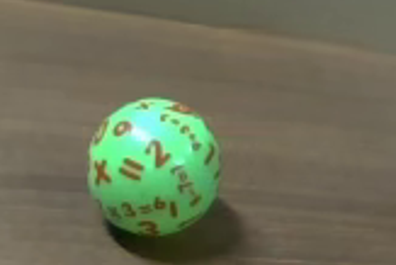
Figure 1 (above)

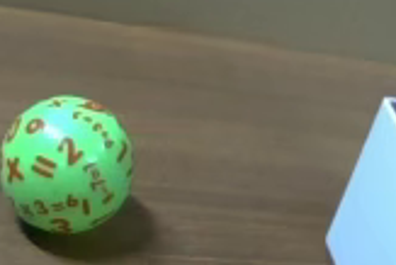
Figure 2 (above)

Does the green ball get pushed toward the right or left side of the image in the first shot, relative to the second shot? right
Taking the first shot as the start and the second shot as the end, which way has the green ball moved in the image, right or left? left
